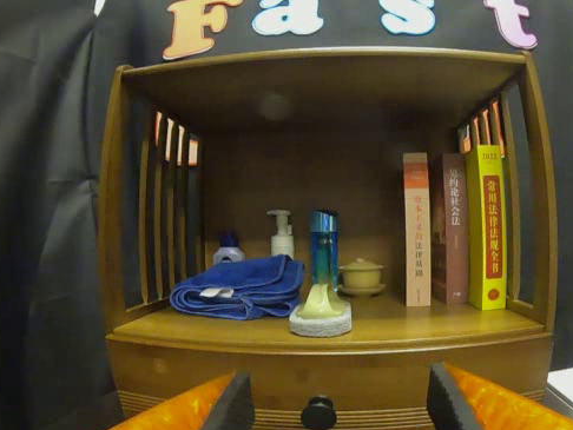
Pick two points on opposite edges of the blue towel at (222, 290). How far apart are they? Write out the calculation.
Physical span ≈ 20.5 cm
Endpoints: (170, 295), (301, 284)
Span in the image = √((301 - 170)² + (295 - 284)²) = 131 px
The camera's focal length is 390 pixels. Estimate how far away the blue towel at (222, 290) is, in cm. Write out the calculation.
Depth = focal length × physical span / span in the image = 390 × 20.5 / 131 = 61.0 cm
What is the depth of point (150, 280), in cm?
56.0
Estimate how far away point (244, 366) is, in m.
0.411
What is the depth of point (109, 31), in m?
1.107
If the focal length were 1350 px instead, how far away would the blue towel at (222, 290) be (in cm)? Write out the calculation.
Depth = focal length × physical span / span in the image = 1350 × 20.5 / 131 = 211.3 cm
